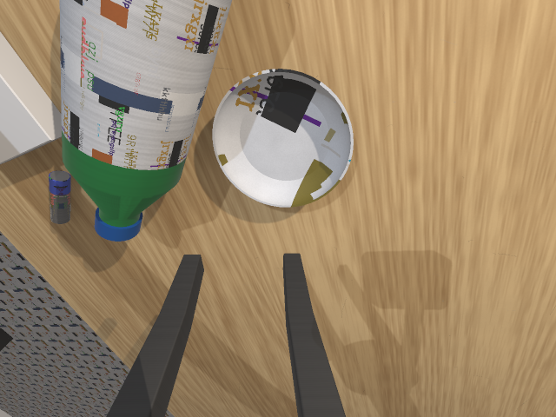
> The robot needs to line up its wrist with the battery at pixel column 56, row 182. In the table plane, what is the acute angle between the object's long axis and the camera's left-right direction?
65 deg
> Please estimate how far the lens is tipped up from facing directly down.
34 deg
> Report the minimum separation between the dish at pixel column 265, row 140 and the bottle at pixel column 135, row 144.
0.9 cm
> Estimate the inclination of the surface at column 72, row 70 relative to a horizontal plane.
22 deg
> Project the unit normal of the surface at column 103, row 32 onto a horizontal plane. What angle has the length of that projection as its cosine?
88 deg
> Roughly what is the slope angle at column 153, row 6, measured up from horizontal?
32 deg
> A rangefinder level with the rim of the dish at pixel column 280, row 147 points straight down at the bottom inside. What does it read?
1.3 cm
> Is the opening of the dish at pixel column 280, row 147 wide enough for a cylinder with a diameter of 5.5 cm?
yes
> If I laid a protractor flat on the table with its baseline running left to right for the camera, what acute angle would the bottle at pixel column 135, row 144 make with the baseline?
65 deg
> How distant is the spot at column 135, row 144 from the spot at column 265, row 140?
7.9 cm
